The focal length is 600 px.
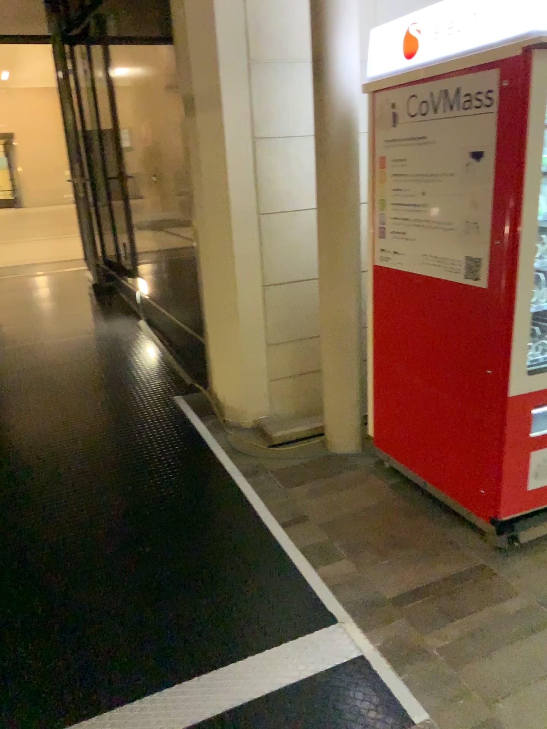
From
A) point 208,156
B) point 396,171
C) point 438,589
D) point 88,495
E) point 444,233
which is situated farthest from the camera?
point 208,156

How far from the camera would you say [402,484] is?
2949mm

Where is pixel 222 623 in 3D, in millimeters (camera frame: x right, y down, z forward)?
(-170, 907, 2053)

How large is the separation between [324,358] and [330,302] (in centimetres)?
31

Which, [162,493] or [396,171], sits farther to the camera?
[162,493]

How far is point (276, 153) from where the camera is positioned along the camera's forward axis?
10.9 ft

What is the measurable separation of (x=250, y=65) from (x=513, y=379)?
2096 mm

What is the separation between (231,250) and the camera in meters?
3.37

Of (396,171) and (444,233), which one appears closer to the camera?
(444,233)

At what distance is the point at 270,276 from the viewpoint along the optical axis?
3.50m

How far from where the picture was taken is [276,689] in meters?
1.80

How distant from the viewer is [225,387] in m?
3.70

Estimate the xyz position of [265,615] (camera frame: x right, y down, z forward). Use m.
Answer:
(-0.03, 0.89, 2.08)

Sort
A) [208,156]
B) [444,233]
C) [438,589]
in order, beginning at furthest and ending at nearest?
[208,156] > [444,233] > [438,589]

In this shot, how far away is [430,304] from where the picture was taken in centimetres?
255

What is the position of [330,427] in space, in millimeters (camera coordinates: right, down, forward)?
(316, 384, 3283)

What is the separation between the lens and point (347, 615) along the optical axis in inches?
82.6

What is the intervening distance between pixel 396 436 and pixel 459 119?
148 centimetres

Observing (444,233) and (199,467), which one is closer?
(444,233)

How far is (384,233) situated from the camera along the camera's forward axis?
2.77 meters

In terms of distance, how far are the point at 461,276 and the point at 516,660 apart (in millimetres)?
1342

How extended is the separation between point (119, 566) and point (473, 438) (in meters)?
1.49

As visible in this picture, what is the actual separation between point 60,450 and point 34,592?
3.54ft
